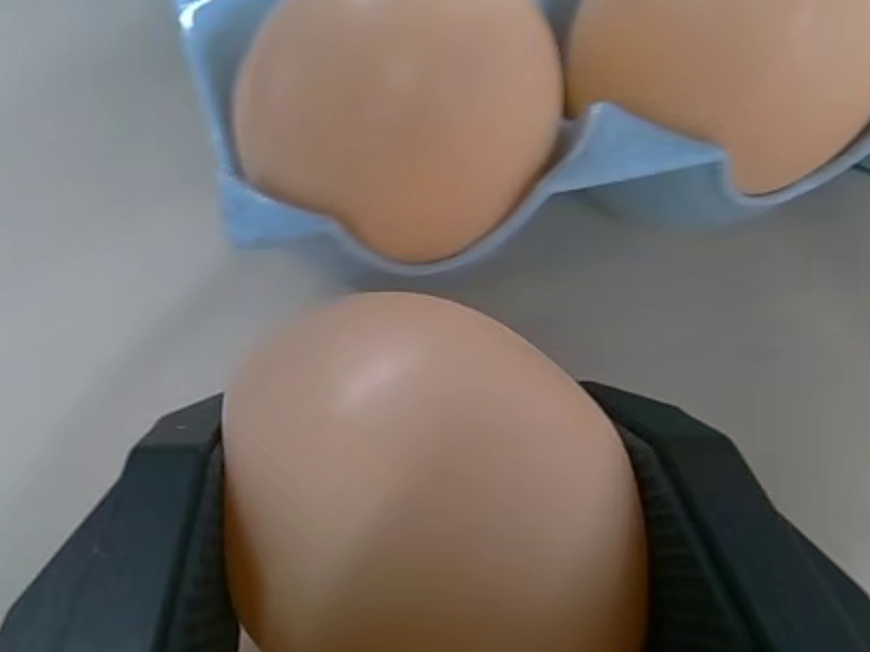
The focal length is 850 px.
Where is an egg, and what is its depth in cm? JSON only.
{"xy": [436, 542], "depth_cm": 6.8}
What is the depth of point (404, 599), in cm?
6.8
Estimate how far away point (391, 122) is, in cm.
9.5
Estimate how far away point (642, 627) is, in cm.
7.3
